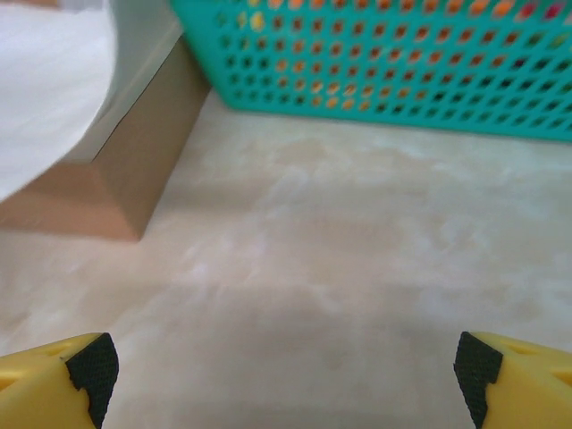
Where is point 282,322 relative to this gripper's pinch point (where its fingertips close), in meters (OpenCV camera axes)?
(-0.002, 0.012, 0.067)

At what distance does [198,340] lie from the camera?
0.510 ft

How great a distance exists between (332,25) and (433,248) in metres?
0.13

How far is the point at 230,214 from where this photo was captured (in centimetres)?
20.0

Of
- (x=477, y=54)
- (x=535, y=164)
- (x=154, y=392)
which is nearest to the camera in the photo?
(x=154, y=392)

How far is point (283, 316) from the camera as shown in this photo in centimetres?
16.2

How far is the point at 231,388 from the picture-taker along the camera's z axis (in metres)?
0.14

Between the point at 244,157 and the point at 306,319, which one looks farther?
the point at 244,157

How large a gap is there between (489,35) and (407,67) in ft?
0.14

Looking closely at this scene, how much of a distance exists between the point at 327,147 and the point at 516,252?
125mm

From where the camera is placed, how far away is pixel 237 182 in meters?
0.22

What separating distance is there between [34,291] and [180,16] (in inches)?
6.41

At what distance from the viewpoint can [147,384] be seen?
0.14 m

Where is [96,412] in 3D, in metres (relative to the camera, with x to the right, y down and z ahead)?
(-0.047, 0.048, 0.085)

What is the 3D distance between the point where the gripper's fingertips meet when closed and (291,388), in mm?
60

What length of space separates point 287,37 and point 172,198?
0.11 meters

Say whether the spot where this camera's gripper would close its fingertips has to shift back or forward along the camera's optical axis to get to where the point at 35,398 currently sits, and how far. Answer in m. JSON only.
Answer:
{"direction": "back", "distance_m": 0.027}

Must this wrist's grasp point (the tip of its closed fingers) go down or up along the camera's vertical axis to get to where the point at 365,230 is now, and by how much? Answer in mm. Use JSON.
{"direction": "up", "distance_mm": 29}

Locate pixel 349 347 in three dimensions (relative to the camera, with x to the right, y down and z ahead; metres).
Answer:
(0.028, 0.056, 0.153)

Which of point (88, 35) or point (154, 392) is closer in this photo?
point (154, 392)

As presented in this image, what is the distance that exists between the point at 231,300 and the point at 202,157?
105mm

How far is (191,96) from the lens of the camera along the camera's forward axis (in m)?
0.24

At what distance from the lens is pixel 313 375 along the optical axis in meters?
0.14

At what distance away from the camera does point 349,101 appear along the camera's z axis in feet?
0.76

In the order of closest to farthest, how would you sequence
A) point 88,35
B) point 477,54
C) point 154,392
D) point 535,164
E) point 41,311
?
point 154,392 → point 41,311 → point 477,54 → point 535,164 → point 88,35

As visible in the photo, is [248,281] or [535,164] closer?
[248,281]

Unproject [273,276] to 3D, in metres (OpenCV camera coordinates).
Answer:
(-0.007, 0.029, 0.175)
